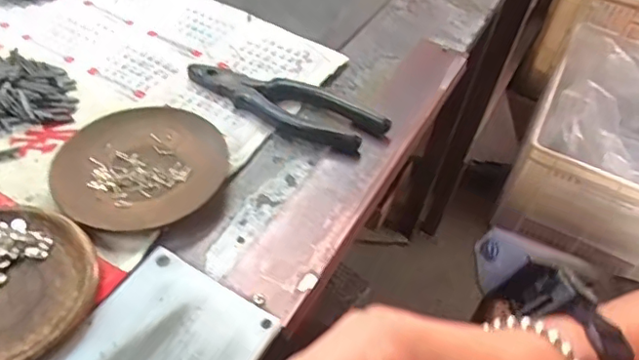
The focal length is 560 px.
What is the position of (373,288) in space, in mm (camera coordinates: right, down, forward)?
(102, 206, 1069)

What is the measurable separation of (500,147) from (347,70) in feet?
3.77

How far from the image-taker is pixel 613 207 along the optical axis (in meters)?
1.05

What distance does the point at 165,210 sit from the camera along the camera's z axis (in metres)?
0.38

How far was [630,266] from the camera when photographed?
111.4 cm

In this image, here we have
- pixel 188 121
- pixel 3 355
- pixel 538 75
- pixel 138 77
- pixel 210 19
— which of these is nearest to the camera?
pixel 3 355

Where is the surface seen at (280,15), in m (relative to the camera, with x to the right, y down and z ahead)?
(-0.039, -0.165, 0.562)

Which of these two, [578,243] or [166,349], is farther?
[578,243]

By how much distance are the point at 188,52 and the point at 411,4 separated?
239mm

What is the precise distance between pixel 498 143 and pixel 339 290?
72.4cm

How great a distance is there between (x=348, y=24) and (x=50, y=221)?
0.34 metres

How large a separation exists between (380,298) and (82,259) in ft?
2.61

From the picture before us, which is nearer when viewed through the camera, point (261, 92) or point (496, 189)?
point (261, 92)

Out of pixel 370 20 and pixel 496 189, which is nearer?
pixel 370 20

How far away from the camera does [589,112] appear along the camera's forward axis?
1.08 metres

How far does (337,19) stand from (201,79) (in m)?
0.17

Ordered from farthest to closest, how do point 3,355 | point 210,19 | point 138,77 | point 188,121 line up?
point 210,19, point 138,77, point 188,121, point 3,355

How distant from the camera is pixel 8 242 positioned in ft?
1.13

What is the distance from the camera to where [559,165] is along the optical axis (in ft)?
3.38

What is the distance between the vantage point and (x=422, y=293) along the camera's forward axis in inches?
43.12

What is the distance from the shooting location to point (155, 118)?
430 mm

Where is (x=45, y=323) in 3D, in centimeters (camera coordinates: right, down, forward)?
(-15.3, 8.0, 31.3)

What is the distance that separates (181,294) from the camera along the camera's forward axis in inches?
13.13
